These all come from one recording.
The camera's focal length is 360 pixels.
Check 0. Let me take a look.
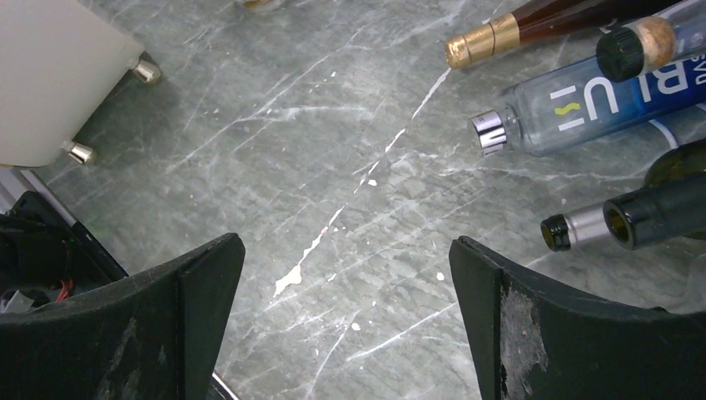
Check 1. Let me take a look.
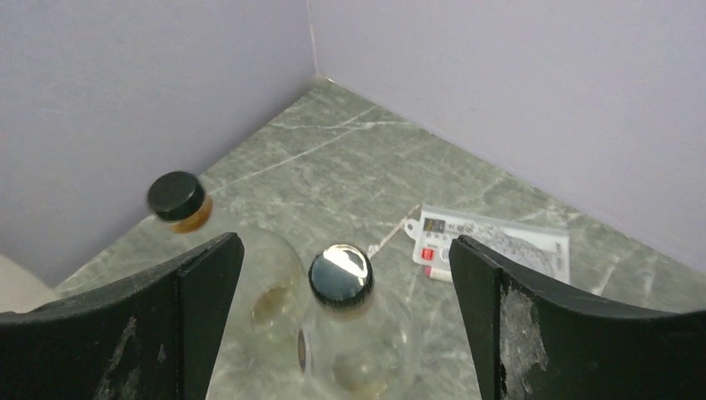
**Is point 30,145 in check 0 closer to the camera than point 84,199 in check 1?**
Yes.

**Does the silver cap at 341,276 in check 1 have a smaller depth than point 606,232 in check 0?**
Yes.

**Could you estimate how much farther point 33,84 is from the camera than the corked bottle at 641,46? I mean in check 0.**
Approximately 12.9cm.

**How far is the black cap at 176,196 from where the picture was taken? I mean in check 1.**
Approximately 18.7cm.

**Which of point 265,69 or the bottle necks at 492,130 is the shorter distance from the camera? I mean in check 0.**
The bottle necks at 492,130.

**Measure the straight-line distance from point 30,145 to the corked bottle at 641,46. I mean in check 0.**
Approximately 49.8cm.

